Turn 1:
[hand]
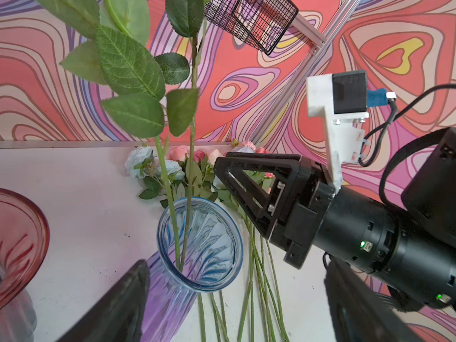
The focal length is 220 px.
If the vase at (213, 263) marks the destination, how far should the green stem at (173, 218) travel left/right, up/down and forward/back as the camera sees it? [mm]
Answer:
40 to the right, then 58 down, then 26 forward
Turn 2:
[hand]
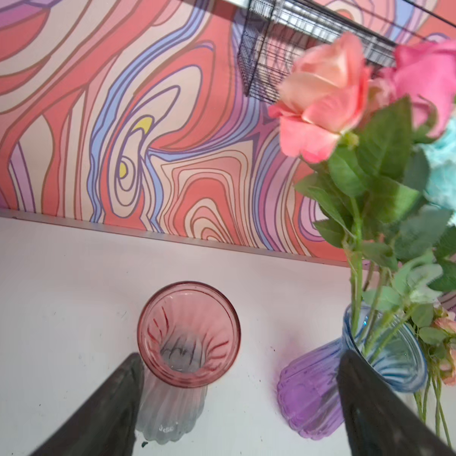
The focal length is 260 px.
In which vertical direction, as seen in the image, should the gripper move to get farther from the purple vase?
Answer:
up
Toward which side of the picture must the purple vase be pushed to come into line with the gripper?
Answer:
left
